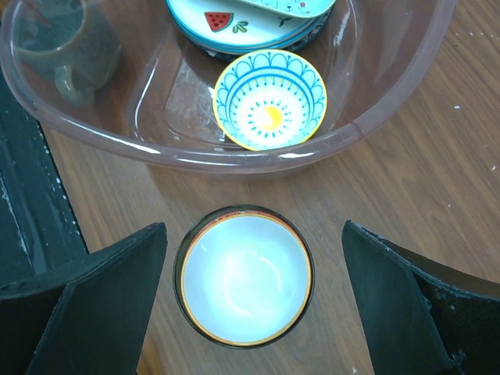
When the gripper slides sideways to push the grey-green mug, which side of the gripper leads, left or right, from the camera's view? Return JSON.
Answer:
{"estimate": "left"}
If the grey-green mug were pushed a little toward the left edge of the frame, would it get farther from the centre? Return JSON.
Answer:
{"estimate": "yes"}
